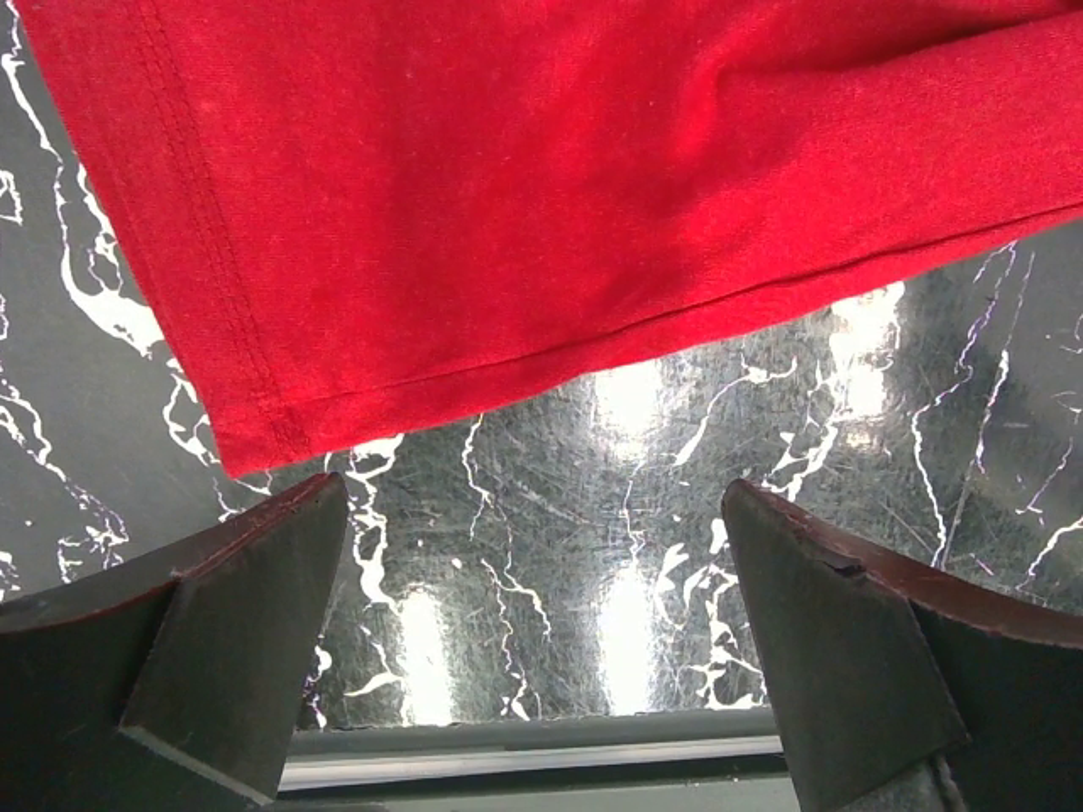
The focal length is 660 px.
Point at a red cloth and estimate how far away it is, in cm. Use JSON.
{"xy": [400, 215], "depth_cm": 17.8}
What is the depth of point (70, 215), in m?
0.179
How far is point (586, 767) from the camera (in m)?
0.287
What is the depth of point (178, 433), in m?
0.209
